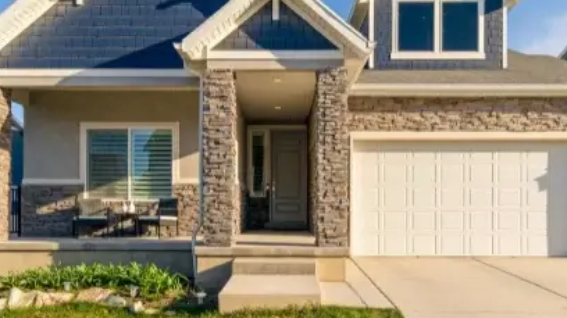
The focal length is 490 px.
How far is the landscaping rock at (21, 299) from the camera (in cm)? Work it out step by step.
Opposite edges: (7, 298), (35, 298)
Actual size ≈ 34.4 cm
Size in the image = 35 − 7 = 28 px
Distance = focal length × actual size / size in the image = 490 × 34.4 / 28 = 602.0 cm
